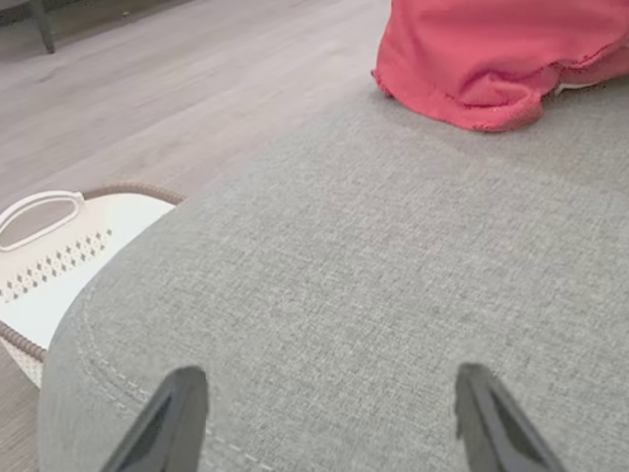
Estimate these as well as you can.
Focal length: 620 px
The spot at 294,333: more than 14 in from the lens or not?
No
Could you estimate how far the spot at 296,381 is from the camera? Tell me briefly.
Approximately 7.5 in.
What's the z-distance of the spot at 231,192 from the camera? Tell me briefly.
About 11.6 in.
Is the spot at 132,138 further back in the scene than the spot at 181,68?
No
depth of the spot at 17,78
Tell me briefly.
Its depth is about 60.7 in.
From the camera, how far is the spot at 70,374? Tell me briefly.
Approximately 9.1 in.
what's the real distance the spot at 296,381 to the spot at 294,333
Tell me briefly.
I get 0.8 in.
